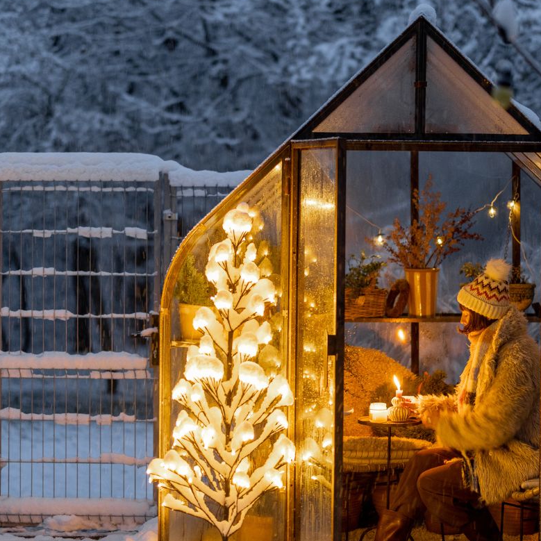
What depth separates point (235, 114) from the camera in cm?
1252

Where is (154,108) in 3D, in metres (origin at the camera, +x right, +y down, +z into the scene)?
(-1.30, -1.81, 12.48)

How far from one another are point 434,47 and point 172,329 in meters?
1.91

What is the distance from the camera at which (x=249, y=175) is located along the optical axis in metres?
5.87

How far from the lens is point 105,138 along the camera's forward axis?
12633 mm

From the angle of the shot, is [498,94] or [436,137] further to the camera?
[436,137]

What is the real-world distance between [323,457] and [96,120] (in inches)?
307

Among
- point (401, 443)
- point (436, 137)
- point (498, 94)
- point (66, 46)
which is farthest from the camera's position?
point (66, 46)

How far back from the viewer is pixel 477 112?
5.23 metres

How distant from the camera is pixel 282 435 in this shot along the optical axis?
5381 mm

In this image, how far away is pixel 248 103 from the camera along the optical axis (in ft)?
41.4

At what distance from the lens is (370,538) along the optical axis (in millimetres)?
6422

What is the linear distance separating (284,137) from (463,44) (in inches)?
89.3

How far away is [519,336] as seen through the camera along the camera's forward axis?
17.7ft

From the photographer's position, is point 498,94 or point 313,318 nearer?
point 498,94

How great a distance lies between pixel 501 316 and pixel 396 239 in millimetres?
948

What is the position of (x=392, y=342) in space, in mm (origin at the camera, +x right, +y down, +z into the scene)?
(772, 454, 7098)

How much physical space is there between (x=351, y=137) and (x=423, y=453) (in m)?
1.73

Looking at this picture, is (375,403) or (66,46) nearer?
(375,403)

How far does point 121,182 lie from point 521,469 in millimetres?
3916

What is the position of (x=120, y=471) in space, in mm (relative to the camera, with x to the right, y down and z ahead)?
(-1339, 1791, 10078)

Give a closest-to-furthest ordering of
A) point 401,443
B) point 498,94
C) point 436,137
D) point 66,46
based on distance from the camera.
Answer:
point 498,94 → point 436,137 → point 401,443 → point 66,46

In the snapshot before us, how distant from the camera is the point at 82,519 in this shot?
22.7 feet
